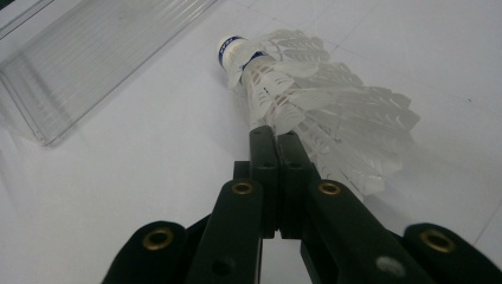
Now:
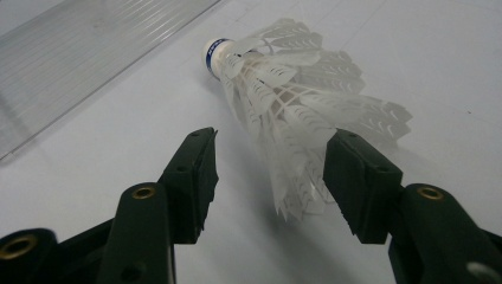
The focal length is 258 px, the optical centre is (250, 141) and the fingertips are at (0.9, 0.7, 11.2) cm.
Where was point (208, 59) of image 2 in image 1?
[220, 57]
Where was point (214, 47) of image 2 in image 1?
[225, 46]
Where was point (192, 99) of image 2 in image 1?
[205, 89]
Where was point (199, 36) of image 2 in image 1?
[213, 24]
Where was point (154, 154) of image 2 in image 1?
[173, 139]
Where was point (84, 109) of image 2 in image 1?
[114, 98]
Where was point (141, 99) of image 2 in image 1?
[161, 89]
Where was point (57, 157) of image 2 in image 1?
[94, 141]
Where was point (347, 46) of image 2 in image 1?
[349, 38]
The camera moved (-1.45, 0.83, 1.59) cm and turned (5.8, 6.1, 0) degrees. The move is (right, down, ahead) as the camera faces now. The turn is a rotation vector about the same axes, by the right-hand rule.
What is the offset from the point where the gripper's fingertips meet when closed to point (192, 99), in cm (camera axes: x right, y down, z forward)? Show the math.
Match in image 1: (205, 89)
Lens distortion: small, but there's too little parallax to triangulate reliably
Depth by eye ≈ 17.6 cm
Right of the camera = (x - centre x) * depth / focal length = (192 - 250) * 17.6 / 258 = -4.0 cm
Down from the camera = (y - centre y) * depth / focal length = (99 - 141) * 17.6 / 258 = -2.9 cm
Offset = (right, down, depth) - fingertips = (-4.0, -2.9, 17.6) - (0.9, 0.7, 11.2) = (-4.9, -3.6, 6.4) cm
If I closed now, would that point be between the fingertips? no
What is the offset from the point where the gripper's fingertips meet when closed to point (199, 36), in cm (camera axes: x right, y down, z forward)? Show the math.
Match in image 1: (213, 24)
Lens distortion: small
With the camera's turn undone = (213, 24) rotated by (-5.8, -6.1, 0) degrees = (186, 52)
Disparity in y = 52 - 36 = 16 px
Pixels from centre = 52 - 141 = -89 px
Depth = (focal length * move down - pixels from centre * move ahead) / disparity = (258 * 0.83 - (-89) * 1.59) / 16 = (214.14 - (-141.51)) / 16 = 355.65 / 16 = 22.2 cm
Right of the camera ≈ -4.4 cm
Down from the camera ≈ -9.2 cm
Offset = (right, down, depth) - fingertips = (-4.4, -9.2, 22.2) - (0.9, 0.7, 11.2) = (-5.3, -9.9, 11.0) cm
If I closed now, would that point be between the fingertips? no
